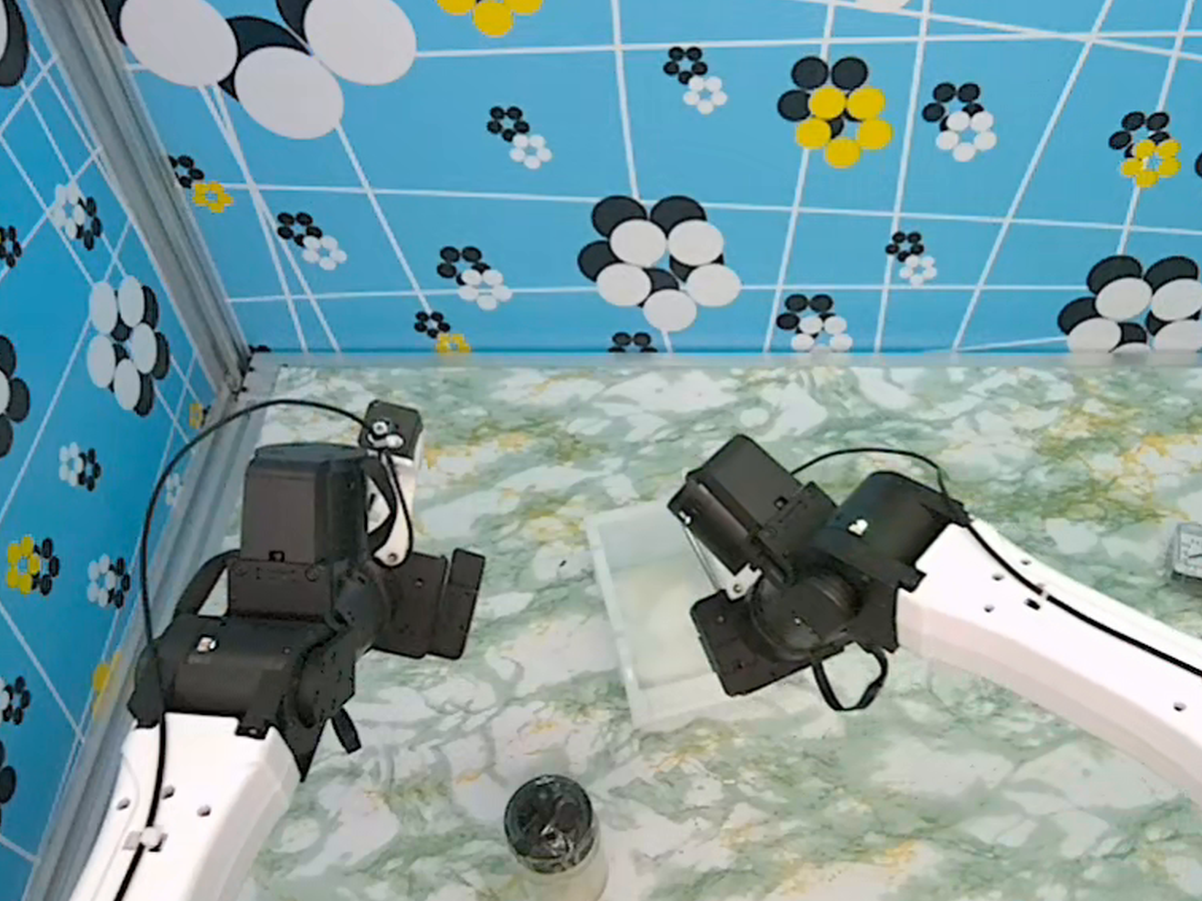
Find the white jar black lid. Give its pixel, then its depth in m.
(550, 825), 0.797 m
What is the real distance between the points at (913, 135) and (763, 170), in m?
0.141
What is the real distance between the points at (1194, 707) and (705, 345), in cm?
82.8
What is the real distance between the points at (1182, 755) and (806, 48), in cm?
70.4
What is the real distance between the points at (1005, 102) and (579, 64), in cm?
37.8
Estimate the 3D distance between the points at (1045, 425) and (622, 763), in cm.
54.2
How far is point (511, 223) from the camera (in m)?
1.144
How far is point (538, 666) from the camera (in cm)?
100.6
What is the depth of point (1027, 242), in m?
1.158
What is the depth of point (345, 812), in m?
0.922
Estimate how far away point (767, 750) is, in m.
0.958
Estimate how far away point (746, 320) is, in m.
1.239
